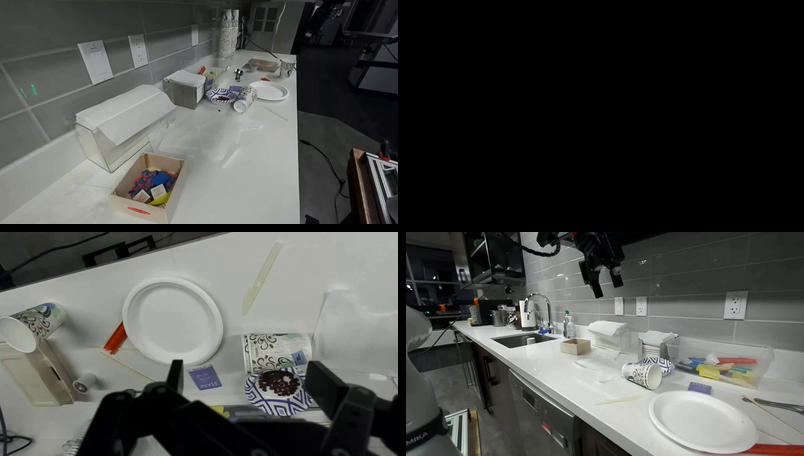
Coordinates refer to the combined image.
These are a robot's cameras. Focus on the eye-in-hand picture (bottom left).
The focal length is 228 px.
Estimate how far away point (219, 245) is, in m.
0.41
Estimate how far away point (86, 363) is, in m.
0.64
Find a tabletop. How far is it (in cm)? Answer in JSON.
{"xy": [230, 265], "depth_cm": 42.7}
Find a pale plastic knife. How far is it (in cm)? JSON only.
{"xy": [261, 280], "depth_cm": 42.9}
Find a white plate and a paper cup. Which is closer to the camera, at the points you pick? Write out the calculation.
White plate: at (174, 320), depth ~ 51.4 cm
Paper cup: at (277, 350), depth ~ 42.4 cm
Compare the depths: 42.4 < 51.4
Answer: paper cup
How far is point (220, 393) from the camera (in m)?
0.60
